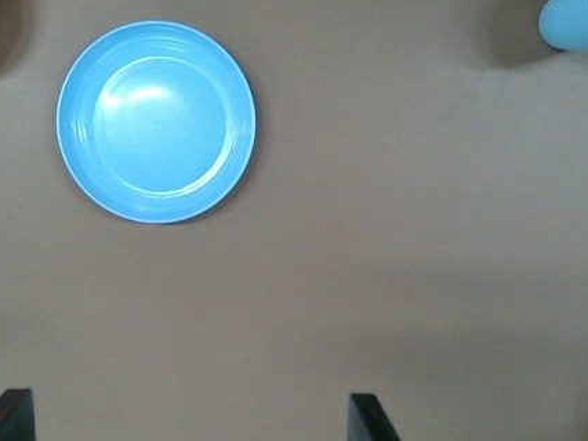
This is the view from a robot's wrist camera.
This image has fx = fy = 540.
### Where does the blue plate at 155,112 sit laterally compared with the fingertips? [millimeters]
63 mm to the left

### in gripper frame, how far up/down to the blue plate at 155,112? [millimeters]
115 mm up

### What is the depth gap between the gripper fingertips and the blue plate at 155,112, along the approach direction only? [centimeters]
About 39.9 cm

